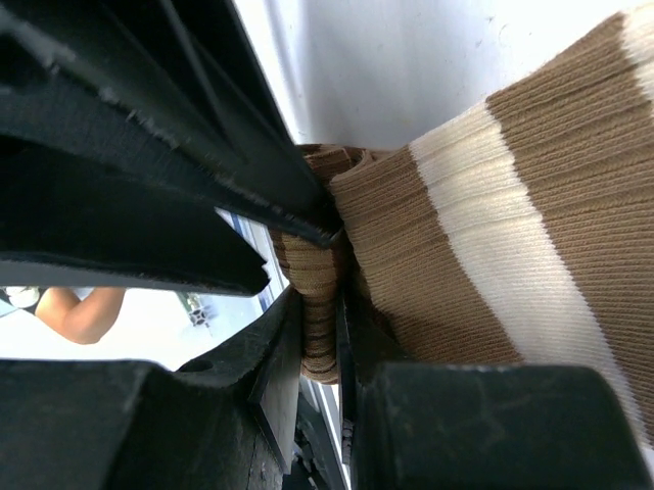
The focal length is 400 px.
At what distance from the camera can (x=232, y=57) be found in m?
0.095

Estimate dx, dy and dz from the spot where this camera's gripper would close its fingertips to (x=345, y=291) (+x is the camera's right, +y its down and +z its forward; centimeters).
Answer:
(0.9, -0.3, -1.7)

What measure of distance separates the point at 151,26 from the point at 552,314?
9.8 cm

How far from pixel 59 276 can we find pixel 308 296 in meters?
0.067

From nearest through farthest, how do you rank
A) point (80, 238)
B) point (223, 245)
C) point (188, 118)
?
point (188, 118) < point (80, 238) < point (223, 245)

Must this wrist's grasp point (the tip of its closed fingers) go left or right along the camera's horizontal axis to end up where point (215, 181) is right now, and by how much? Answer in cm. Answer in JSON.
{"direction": "left", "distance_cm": 1.9}

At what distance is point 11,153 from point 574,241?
125 millimetres

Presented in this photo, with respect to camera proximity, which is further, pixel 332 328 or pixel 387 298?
pixel 332 328

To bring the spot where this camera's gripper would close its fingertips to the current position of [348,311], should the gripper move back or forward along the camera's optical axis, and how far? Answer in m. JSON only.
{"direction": "back", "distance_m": 0.036}

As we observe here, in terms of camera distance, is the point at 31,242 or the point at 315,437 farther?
the point at 315,437

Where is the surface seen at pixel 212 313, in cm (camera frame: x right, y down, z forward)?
(-21.2, 12.2, 69.1)

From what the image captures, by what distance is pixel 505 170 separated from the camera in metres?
0.079

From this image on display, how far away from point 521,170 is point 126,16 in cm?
7.7

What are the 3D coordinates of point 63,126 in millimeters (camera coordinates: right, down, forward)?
(-41, -18, 61)

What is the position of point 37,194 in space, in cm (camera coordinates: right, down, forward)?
(-7.0, -1.1, 9.3)

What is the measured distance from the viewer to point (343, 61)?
0.122 m

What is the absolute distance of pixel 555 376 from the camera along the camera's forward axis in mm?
33

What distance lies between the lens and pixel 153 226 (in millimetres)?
112

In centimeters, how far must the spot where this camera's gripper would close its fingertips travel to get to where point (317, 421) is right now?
19.3

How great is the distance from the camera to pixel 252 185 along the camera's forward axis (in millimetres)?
87

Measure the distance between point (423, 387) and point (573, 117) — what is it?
57 millimetres

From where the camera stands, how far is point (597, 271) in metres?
0.074

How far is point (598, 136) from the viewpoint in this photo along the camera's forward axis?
0.214 ft

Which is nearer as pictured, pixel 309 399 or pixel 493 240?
pixel 493 240

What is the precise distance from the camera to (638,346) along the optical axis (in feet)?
0.236

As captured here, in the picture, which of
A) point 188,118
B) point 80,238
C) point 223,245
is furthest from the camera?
point 223,245
